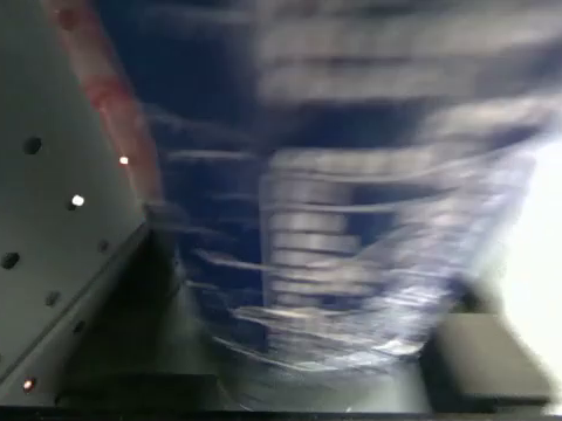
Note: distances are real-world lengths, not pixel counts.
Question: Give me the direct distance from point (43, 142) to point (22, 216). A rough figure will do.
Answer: 2 centimetres

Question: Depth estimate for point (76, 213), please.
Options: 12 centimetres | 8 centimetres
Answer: 12 centimetres

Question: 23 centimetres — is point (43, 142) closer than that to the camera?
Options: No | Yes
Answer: Yes

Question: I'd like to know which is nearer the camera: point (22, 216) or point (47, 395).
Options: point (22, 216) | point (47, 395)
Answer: point (22, 216)

